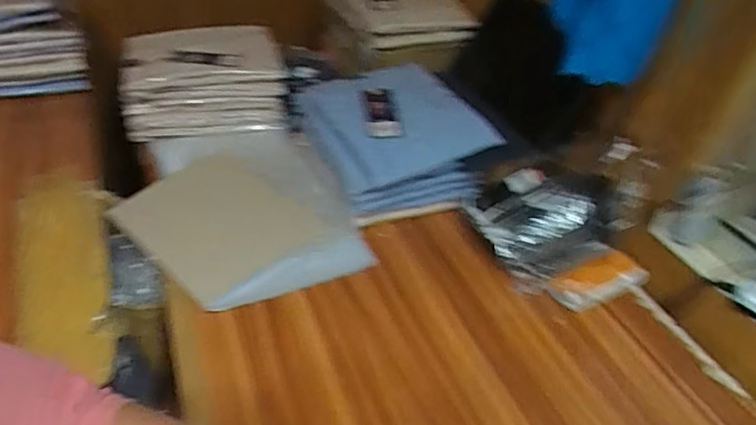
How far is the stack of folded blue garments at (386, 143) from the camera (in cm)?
83.9
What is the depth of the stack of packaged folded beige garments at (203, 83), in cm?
95.3
